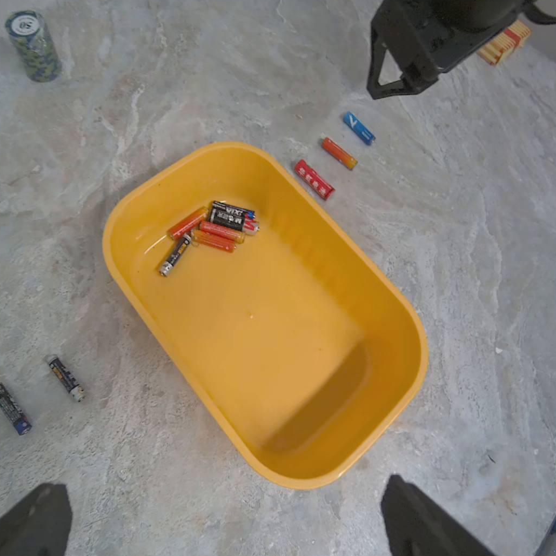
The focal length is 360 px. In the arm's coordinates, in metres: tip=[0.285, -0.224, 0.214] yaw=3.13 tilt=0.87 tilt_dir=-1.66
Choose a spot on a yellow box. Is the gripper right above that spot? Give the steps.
Yellow box: at (292, 335)
Spot straight below the gripper: (208, 463)
Error right in the image ≈ 0.072 m
Error up in the image ≈ 0.095 m
Image right, in the arm's axes = (cos(yaw), sin(yaw)) = (cos(3.13), sin(3.13)) = (-1.000, 0.012)
Image up, in the arm's axes = (-sin(yaw), cos(yaw)) = (-0.012, -1.000)
Move = error right · image right + error up · image up = 0.072 · (-1.000, 0.012) + 0.095 · (-0.012, -1.000) = (-0.073, -0.094) m
New position = tip + move = (0.285, -0.224) + (-0.073, -0.094) = (0.212, -0.318) m
Length of the move = √((-0.073)² + (-0.094)²) = 0.119 m
Lined up (within 0.02 m)? 0.119 ≥ 0.02, so no
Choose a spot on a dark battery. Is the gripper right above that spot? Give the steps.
Dark battery: at (3, 399)
Spot straight below the gripper: (208, 463)
Error right in the image ≈ -0.158 m
Error up in the image ≈ 0.044 m
Image right, in the arm's axes = (cos(yaw), sin(yaw)) = (cos(3.13), sin(3.13)) = (-1.000, 0.012)
Image up, in the arm's axes = (-sin(yaw), cos(yaw)) = (-0.012, -1.000)
Move = error right · image right + error up · image up = -0.158 · (-1.000, 0.012) + 0.044 · (-0.012, -1.000) = (0.157, -0.046) m
New position = tip + move = (0.285, -0.224) + (0.157, -0.046) = (0.442, -0.270) m
Length of the move = √(0.157² + (-0.046)²) = 0.164 m
Lined up (within 0.02 m)? 0.164 ≥ 0.02, so no
